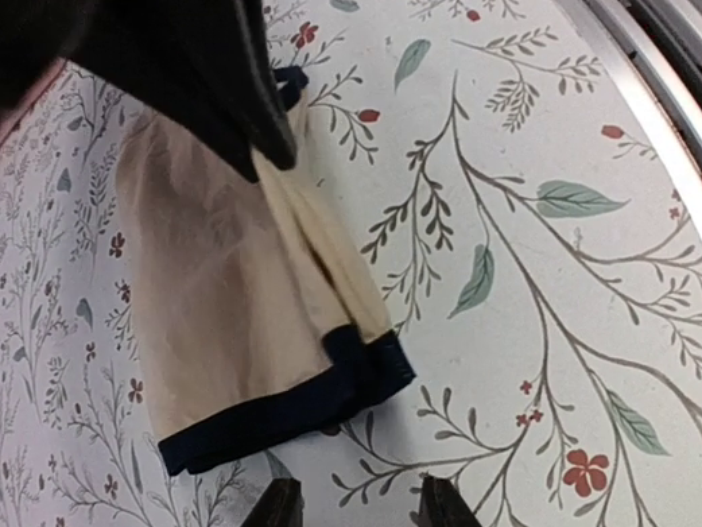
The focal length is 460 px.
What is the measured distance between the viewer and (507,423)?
5.55 inches

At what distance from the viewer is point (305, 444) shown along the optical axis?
0.172 metres

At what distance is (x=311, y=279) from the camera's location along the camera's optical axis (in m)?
0.129

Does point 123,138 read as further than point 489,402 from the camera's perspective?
Yes

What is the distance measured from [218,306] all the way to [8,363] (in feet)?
0.842

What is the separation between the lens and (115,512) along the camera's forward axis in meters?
0.211

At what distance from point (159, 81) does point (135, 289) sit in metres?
0.158

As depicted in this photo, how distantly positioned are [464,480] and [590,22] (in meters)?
0.192

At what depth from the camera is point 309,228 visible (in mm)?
136

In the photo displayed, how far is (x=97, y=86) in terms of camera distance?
34.3 cm

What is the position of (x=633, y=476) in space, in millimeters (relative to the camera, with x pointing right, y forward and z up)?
(90, 117, -68)

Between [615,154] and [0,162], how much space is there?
1.964ft

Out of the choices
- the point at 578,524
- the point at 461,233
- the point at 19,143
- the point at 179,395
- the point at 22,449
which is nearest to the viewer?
the point at 578,524

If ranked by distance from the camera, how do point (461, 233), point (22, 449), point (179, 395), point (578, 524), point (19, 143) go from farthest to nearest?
point (19, 143) → point (22, 449) → point (179, 395) → point (461, 233) → point (578, 524)

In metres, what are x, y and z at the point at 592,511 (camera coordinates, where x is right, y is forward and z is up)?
(0.078, 0.120, -0.080)

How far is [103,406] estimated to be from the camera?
0.767 ft

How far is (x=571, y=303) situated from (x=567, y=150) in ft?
0.189

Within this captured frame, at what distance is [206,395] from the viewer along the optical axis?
196 millimetres

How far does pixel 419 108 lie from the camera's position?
0.188 m

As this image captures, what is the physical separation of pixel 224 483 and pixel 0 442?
0.890 ft

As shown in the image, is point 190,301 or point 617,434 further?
point 190,301

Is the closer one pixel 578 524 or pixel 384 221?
pixel 578 524

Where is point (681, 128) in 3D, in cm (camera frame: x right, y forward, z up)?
(12.5, 13.8, 5.1)
